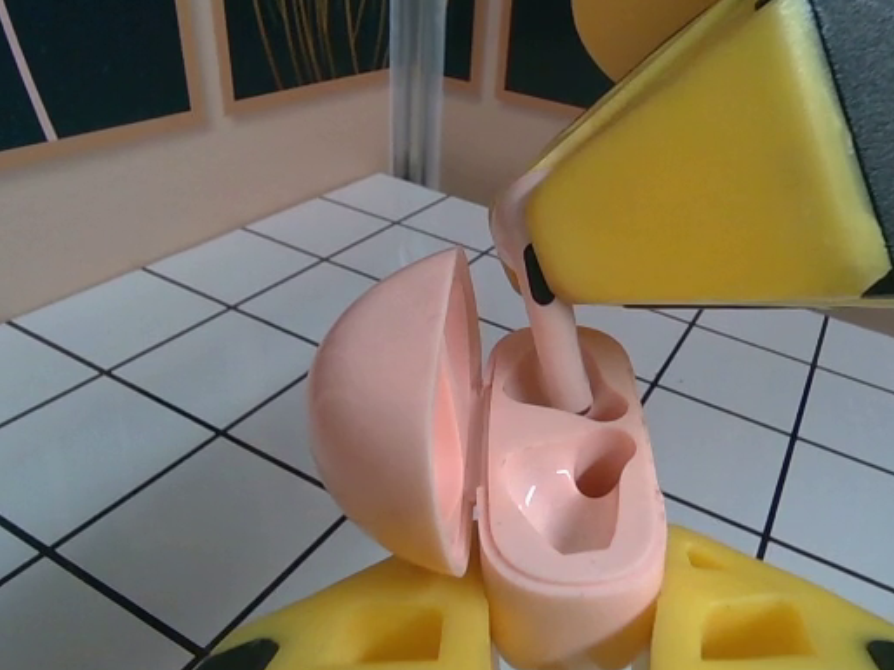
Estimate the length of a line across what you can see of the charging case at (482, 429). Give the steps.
True span ≈ 4.4 cm
Edges: (348, 308), (658, 588)
Span in pixels = √((658 − 348)² + (588 − 308)²) = 418 px
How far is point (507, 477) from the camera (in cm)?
7.8
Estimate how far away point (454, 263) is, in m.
0.09
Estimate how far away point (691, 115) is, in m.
0.07
